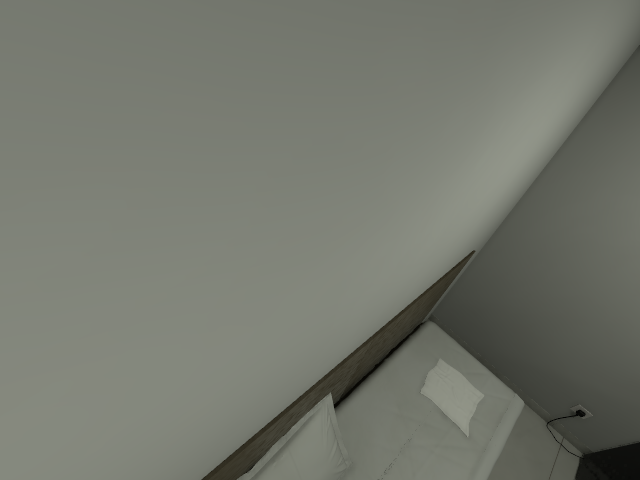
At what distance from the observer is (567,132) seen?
49.66 inches

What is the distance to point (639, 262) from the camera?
1329mm

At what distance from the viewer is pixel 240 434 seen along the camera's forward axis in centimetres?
71.5

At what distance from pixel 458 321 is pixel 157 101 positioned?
2640 mm

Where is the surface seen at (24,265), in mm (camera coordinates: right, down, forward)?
(-185, 16, 164)

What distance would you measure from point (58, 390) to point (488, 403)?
2071 millimetres

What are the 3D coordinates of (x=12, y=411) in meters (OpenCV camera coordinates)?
(-0.259, 0.144, 0.220)

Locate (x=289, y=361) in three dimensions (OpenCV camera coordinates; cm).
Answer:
(-7.1, 28.5, 61.3)

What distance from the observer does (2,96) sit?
0.120m

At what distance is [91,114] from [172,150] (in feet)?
0.145

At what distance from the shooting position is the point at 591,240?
4.721ft

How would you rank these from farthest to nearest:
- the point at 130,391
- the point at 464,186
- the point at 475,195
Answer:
the point at 475,195
the point at 464,186
the point at 130,391

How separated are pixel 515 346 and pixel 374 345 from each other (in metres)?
1.464

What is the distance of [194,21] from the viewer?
0.483 feet

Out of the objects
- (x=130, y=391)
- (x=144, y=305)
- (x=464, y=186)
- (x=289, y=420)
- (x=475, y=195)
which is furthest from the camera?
(x=289, y=420)

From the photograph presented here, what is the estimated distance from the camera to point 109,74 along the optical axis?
0.453 ft

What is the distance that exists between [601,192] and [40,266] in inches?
79.64

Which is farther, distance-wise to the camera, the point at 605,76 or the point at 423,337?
the point at 423,337

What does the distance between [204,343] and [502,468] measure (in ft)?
7.958

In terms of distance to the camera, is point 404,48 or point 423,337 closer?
point 404,48

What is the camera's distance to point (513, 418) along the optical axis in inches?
62.00

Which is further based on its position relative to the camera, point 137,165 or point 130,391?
point 130,391

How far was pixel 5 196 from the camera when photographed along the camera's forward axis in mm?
140
